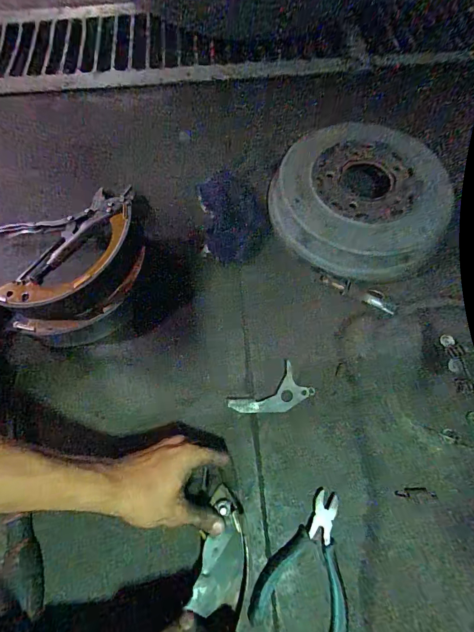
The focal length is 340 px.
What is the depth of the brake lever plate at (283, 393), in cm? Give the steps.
Edges: (228, 407), (291, 366)
Real size ≈ 10.1 cm
Size in the image = √((291 − 228)² + (407 − 366)²) = 75 px
Depth = focal length × real size / size in the image = 340 × 10.1 / 75 = 45.8 cm
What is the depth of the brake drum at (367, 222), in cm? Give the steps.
Edges: (266, 199), (454, 199)
Real size ≈ 29.2 cm
Size in the image = 454 − 266 = 188 px
Depth = focal length × real size / size in the image = 340 × 29.2 / 188 = 52.8 cm
